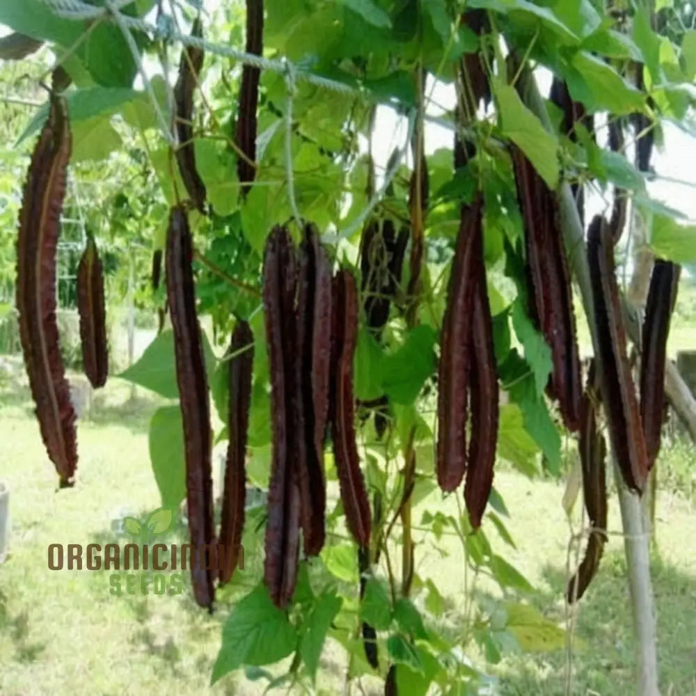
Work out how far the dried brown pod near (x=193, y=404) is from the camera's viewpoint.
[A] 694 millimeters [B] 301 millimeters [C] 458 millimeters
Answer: [A]
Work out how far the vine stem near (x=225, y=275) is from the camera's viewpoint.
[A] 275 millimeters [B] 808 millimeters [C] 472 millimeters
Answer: [B]
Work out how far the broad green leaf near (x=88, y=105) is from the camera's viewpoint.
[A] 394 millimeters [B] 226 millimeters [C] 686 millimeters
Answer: [C]
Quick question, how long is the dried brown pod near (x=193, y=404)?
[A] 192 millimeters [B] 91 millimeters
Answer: [A]
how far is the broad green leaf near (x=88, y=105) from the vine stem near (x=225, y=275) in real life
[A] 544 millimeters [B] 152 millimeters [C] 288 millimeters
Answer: [B]
